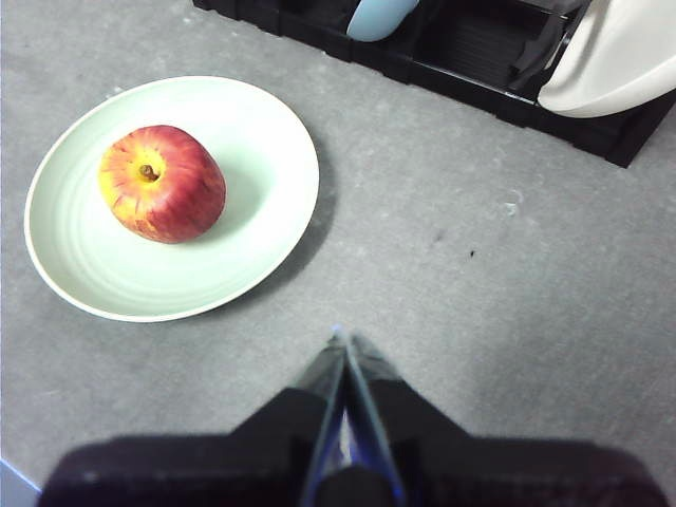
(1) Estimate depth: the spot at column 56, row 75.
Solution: 41.6 centimetres.
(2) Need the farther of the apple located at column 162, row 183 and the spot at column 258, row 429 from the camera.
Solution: The apple located at column 162, row 183.
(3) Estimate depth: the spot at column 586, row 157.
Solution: 35.6 centimetres.
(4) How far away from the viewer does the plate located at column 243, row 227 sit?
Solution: 33.3 centimetres.
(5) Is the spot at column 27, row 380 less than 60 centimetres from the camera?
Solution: Yes.
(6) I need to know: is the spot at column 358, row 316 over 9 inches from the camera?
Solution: Yes.
